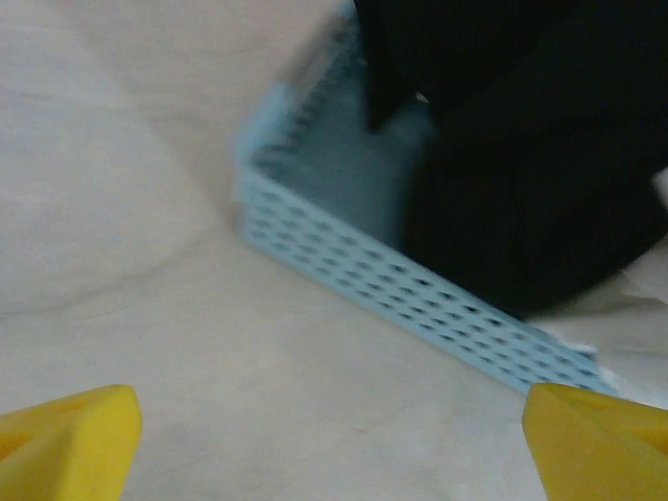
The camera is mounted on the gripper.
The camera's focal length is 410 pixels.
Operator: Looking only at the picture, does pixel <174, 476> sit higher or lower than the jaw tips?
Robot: lower
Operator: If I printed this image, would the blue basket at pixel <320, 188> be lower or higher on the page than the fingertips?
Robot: higher
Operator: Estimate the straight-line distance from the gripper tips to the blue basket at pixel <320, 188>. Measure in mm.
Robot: 214 millimetres
